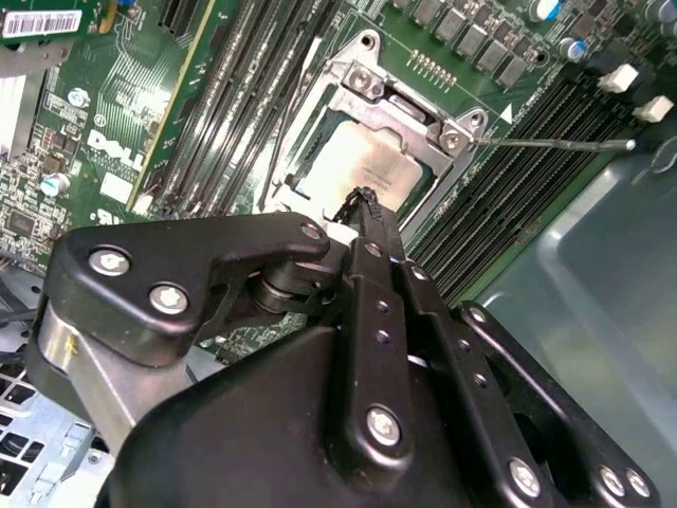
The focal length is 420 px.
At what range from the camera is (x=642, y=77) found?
0.517ft

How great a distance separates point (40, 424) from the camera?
0.764 ft

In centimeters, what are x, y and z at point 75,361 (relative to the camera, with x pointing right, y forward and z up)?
(-4.6, 7.3, -2.0)

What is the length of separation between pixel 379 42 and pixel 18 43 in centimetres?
12.2

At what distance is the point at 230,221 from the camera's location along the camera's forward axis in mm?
103

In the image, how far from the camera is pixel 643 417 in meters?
0.128

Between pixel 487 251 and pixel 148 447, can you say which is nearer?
pixel 148 447

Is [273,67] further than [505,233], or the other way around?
[505,233]

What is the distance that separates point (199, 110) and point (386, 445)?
0.521 feet

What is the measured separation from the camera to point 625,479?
0.277 ft

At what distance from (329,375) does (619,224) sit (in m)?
0.158

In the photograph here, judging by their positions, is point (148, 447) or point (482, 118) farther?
point (482, 118)

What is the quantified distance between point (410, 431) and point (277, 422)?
21mm

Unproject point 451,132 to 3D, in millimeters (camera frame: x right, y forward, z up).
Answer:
(48, 177, 50)

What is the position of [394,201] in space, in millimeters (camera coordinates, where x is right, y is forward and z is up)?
(26, 192, 22)

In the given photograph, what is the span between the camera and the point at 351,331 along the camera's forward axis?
8.4 cm

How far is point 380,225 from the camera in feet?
0.508

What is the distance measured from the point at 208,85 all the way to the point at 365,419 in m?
0.154

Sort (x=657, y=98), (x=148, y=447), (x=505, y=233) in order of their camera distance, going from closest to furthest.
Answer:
1. (x=148, y=447)
2. (x=657, y=98)
3. (x=505, y=233)

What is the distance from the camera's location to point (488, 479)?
0.066 metres

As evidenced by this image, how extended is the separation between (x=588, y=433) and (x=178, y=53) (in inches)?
7.39

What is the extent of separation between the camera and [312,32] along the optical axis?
0.535 feet

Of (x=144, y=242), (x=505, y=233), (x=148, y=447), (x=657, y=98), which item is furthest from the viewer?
(x=505, y=233)
